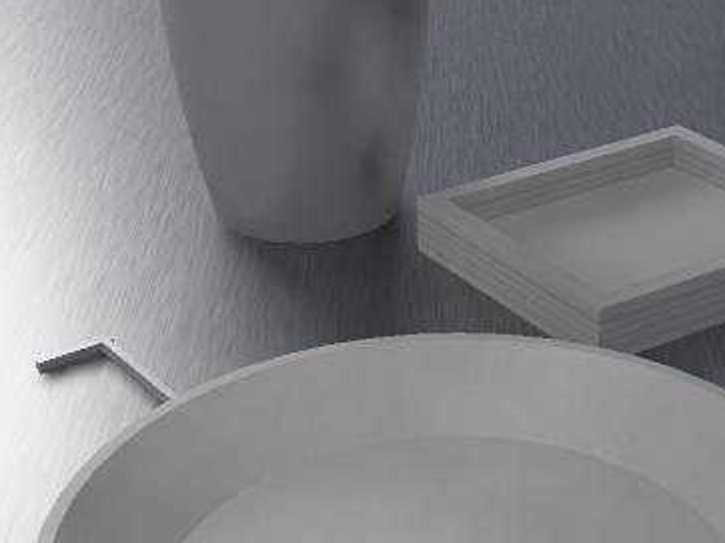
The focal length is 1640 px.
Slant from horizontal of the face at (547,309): 90 degrees
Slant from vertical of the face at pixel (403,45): 6 degrees
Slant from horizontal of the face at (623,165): 90 degrees
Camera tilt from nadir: 64 degrees
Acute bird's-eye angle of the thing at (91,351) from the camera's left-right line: 56 degrees
